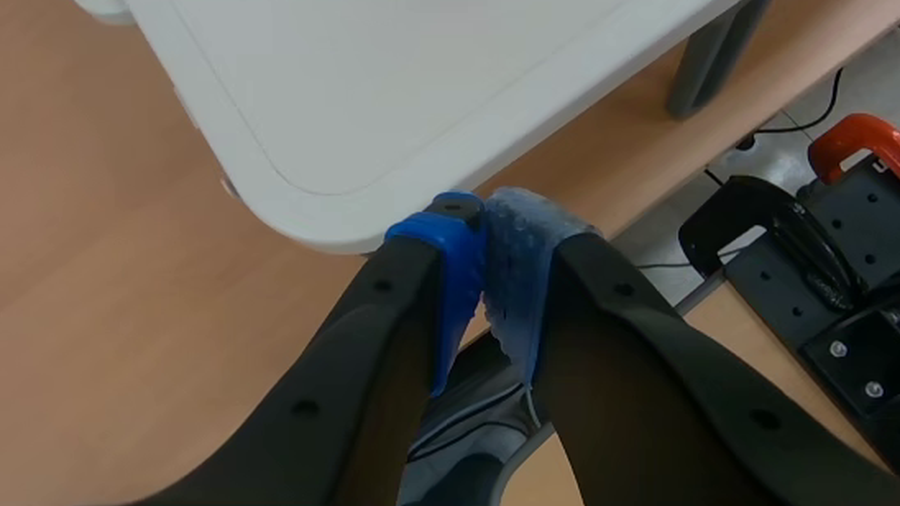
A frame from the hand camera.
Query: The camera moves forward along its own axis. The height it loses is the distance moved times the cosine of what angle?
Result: 13 deg
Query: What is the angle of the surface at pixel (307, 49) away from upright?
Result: 86 deg
